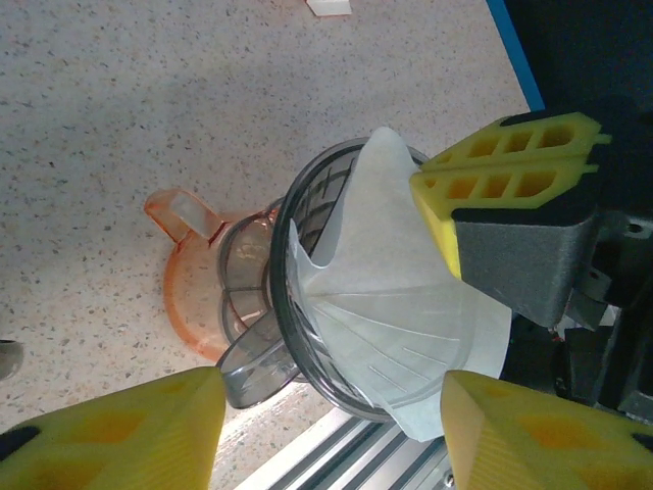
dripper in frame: yes
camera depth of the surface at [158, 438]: 61 millimeters
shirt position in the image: not found
